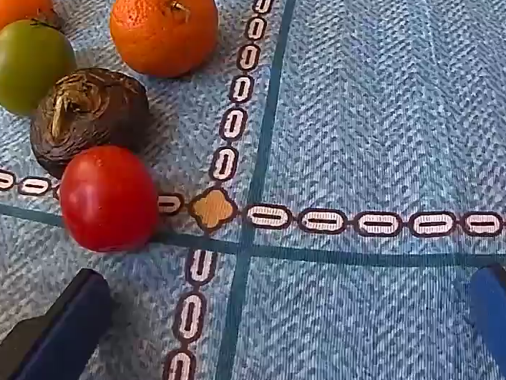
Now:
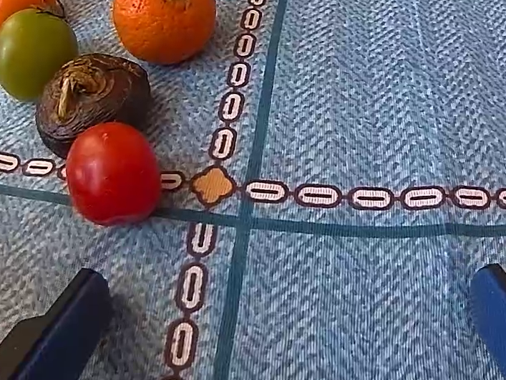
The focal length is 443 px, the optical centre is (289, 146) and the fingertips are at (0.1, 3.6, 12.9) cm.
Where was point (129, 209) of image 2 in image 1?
[124, 238]
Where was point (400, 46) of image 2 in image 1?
[411, 58]
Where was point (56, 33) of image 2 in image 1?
[50, 46]
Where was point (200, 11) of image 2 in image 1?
[200, 22]
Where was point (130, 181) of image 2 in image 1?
[125, 208]
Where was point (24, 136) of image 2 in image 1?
[20, 153]
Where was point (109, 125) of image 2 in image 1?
[103, 148]
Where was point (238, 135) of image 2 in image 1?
[240, 155]
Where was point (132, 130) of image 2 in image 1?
[127, 153]
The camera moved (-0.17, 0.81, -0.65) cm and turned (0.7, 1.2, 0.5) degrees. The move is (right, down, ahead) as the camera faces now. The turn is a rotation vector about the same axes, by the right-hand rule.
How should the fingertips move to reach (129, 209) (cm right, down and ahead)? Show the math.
Match in image 1: (124, 238)
Lens distortion: large, but it mostly cancels out here
With the camera's turn undone = (124, 238) rotated by (-0.7, -1.2, -0.5) degrees = (114, 246)
Disparity in y = 246 - 209 = 37 px
Pixels from centre = 246 - 146 = 100 px
Depth = (focal length · move down - pixels from centre · move ahead) / disparity = (443 · 0.81 - 100 · (-0.65)) / 37 = (358.83 - (-65)) / 37 = 423.83 / 37 = 11.5 cm
Right of the camera ≈ -4.4 cm
Down from the camera ≈ 1.7 cm
From the fingertips = (right, down, depth) - fingertips = (-4.4, 1.7, 11.5) - (0.1, 3.6, 12.9) = (-4.5, -1.9, -1.4) cm
Between the fingers? no
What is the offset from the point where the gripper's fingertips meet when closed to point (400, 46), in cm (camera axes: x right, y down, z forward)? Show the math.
Match in image 1: (411, 58)
Lens distortion: small
With the camera's turn undone = (411, 58) rotated by (-0.7, -1.2, -0.5) degrees = (400, 63)
Disparity in y = 63 - 46 = 17 px
Pixels from centre = 63 - 146 = -83 px
Depth = (focal length · move down - pixels from centre · move ahead) / disparity = (443 · 0.81 - (-83) · (-0.65)) / 17 = (358.83 - 53.95) / 17 = 304.88 / 17 = 17.9 cm
Right of the camera ≈ 4.7 cm
Down from the camera ≈ -4.2 cm
From the fingertips = (right, down, depth) - fingertips = (4.7, -4.2, 17.9) - (0.1, 3.6, 12.9) = (4.6, -7.8, 5.0) cm
Between the fingers? no
